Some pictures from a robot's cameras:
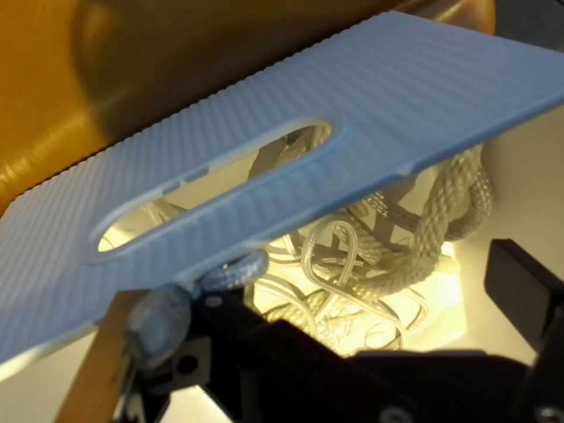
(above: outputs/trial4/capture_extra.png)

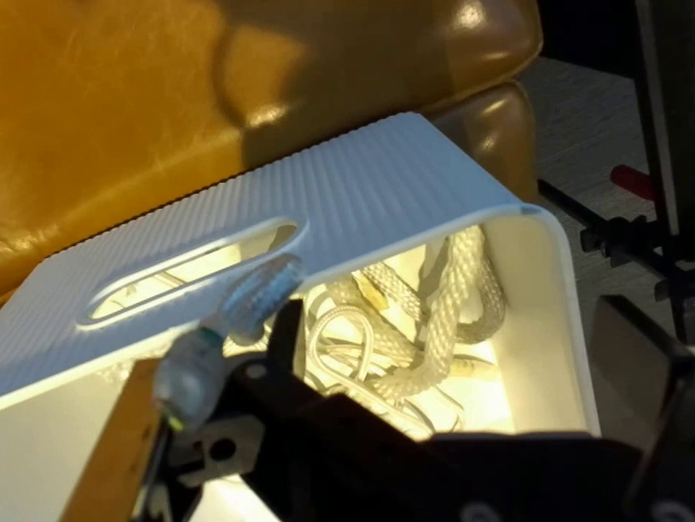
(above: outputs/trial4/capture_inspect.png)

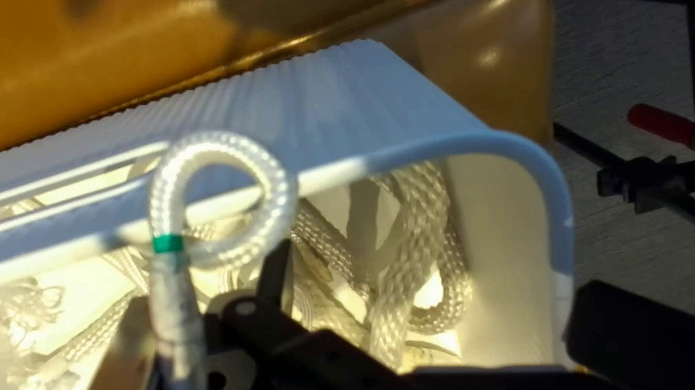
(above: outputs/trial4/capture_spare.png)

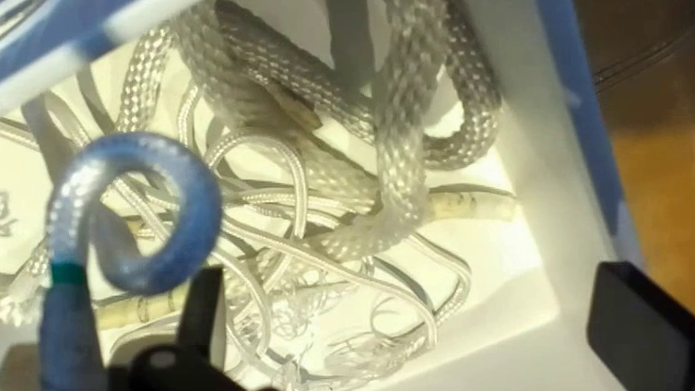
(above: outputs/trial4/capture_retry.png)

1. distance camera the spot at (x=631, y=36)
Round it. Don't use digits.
thirty-four centimetres
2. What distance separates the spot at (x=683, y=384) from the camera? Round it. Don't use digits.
thirteen centimetres
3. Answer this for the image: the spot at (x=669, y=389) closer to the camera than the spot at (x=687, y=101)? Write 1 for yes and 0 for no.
1
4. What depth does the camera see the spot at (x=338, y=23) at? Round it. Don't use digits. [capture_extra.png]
twenty-six centimetres
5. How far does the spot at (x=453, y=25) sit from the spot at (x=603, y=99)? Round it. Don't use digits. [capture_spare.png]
ninety-nine centimetres
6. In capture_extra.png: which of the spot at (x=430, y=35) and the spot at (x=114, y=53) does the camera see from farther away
the spot at (x=114, y=53)
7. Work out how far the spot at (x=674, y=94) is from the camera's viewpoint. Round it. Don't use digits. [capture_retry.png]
thirty-six centimetres
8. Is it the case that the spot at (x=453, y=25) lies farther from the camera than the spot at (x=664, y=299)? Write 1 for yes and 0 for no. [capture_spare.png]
0
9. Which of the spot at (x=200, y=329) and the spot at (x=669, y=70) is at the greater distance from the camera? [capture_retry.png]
the spot at (x=669, y=70)
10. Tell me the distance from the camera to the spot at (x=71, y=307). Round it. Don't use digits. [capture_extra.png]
fourteen centimetres
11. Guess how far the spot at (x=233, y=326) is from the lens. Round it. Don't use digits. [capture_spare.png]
eleven centimetres
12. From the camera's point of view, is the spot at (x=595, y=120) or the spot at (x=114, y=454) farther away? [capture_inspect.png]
the spot at (x=595, y=120)
